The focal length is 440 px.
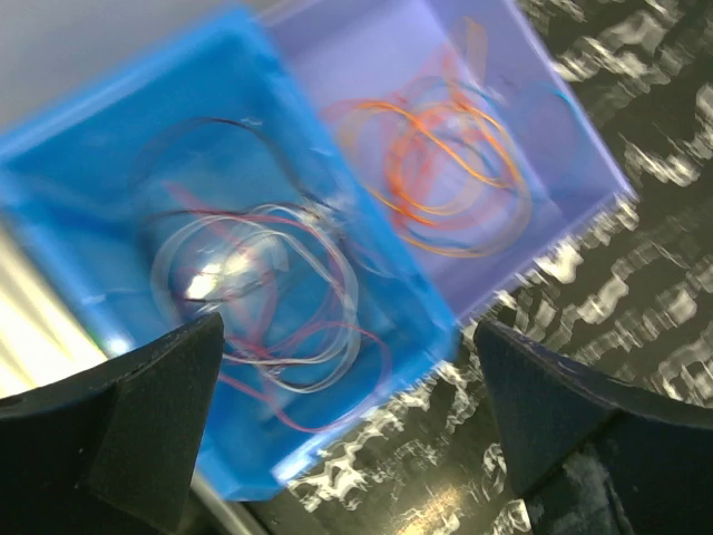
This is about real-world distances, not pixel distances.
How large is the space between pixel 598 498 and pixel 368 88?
32.5 centimetres

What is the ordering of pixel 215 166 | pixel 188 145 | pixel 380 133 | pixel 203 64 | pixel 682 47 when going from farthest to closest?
pixel 682 47 → pixel 380 133 → pixel 215 166 → pixel 188 145 → pixel 203 64

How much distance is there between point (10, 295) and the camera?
296mm

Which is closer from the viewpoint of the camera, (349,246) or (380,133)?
(349,246)

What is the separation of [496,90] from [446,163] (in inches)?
2.78

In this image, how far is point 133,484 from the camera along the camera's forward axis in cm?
9.1

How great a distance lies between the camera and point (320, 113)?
1.095ft

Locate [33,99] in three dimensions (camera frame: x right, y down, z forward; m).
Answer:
(-0.228, -0.121, 0.303)

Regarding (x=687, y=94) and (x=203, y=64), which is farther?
(x=687, y=94)

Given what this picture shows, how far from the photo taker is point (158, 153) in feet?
0.922

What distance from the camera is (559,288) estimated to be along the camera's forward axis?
1.215 ft

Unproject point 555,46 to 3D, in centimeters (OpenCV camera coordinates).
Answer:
(17.2, -19.7, 37.5)

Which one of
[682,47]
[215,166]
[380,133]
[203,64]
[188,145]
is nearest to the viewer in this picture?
[203,64]

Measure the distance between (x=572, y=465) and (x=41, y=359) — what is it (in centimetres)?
33.9

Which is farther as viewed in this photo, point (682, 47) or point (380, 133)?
point (682, 47)

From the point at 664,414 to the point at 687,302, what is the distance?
1.356ft

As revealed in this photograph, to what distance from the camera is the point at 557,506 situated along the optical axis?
9.2cm

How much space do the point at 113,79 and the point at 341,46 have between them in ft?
0.615

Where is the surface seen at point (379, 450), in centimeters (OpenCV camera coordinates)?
(1.7, 14.1, 34.1)

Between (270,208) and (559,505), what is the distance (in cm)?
27.5

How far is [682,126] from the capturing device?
396 millimetres

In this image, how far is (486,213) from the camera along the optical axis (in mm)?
357

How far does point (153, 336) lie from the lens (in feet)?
0.783
